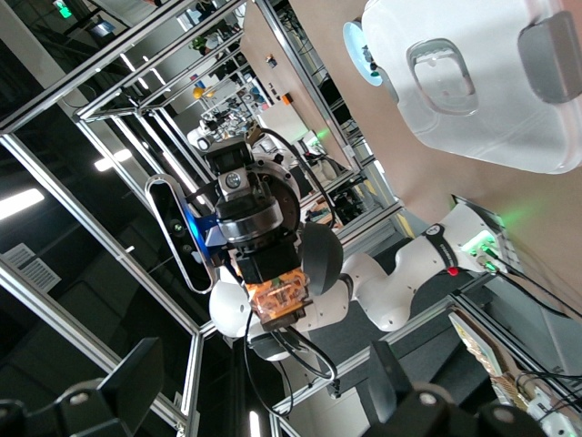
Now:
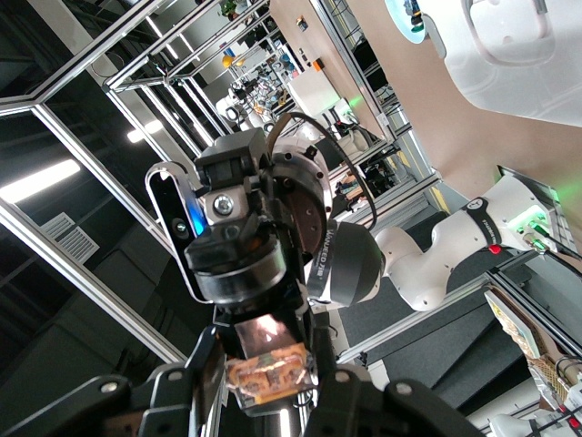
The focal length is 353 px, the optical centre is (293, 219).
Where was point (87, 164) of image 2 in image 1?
[54, 191]
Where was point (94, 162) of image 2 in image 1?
[61, 189]
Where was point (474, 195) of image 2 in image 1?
[433, 221]
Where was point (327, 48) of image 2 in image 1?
[295, 84]
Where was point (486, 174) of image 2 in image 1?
[442, 202]
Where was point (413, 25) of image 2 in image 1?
[372, 71]
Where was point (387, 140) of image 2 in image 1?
[354, 170]
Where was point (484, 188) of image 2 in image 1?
[441, 215]
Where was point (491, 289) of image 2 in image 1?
[455, 310]
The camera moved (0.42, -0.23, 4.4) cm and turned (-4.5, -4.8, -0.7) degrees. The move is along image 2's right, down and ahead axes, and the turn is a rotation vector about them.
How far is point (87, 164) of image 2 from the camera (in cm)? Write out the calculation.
In image 1: (54, 191)
Lens distortion: small
Without the rotation = (54, 191) rotated by (4.5, 4.8, 0.7) degrees = (93, 162)
Parallax in x = 93 - 87 = 6 px, too small to triangulate
Depth by eye: about 138.9 cm
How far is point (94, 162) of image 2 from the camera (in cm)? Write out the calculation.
In image 1: (61, 189)
Lens distortion: small
Without the rotation = (61, 189) rotated by (4.5, 4.8, 0.7) degrees = (100, 160)
Parallax in x = 100 - 94 = 6 px, too small to triangulate
Depth by eye: about 139.8 cm
